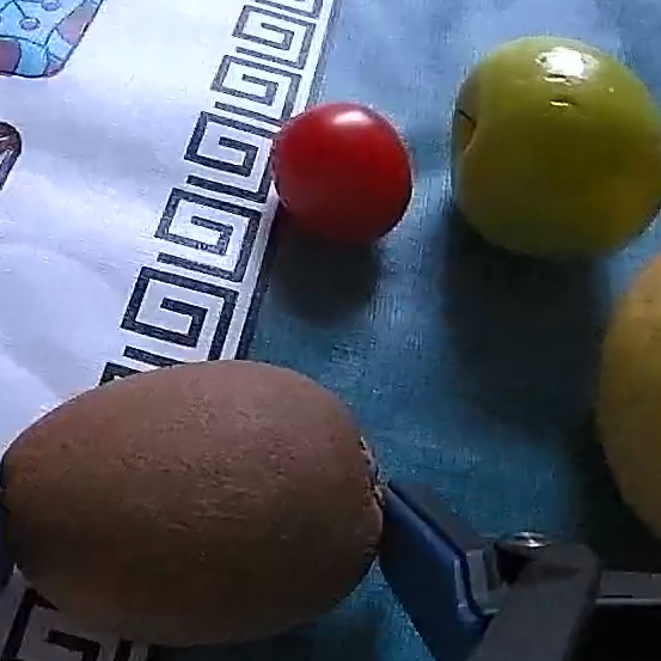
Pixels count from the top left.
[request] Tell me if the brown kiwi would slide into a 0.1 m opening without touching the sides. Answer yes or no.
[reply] Yes
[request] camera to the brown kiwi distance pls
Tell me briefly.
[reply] The distance between the lens and the brown kiwi is 0.126 m.
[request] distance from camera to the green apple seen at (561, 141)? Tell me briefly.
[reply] The green apple seen at (561, 141) lies at roughly 0.182 m from the camera.
